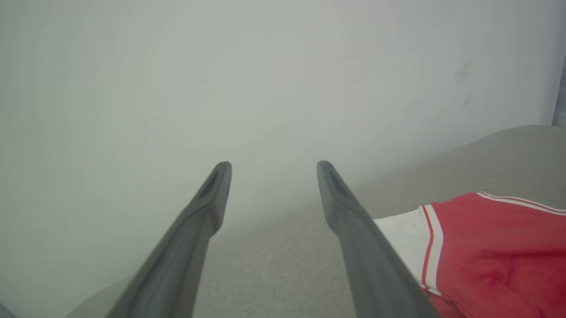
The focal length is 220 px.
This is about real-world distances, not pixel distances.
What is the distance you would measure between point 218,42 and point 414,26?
1.619ft

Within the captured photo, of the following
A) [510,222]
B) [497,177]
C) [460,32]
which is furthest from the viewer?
[460,32]

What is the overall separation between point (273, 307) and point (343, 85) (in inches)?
19.41

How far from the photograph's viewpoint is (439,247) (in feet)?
0.775

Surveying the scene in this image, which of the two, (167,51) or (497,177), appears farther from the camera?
(167,51)

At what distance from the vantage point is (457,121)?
2.199 feet

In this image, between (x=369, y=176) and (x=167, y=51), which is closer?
(x=167, y=51)

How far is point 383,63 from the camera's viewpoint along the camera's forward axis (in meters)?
0.554

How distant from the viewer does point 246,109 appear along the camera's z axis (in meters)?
0.514

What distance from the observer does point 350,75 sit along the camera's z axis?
54.4cm

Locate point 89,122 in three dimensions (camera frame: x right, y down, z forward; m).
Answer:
(-0.409, -0.065, 0.448)

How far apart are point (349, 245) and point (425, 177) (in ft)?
1.416

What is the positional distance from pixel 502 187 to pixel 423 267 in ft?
0.773

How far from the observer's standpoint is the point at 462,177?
1.250 feet

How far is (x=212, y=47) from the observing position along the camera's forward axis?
459 mm

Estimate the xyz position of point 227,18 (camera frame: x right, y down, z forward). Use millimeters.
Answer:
(-113, -283, 450)

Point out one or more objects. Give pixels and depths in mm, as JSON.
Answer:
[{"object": "garment", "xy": [495, 247], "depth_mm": 203}, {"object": "pale wall", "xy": [177, 79], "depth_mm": 462}]

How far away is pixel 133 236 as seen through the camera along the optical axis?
0.547m
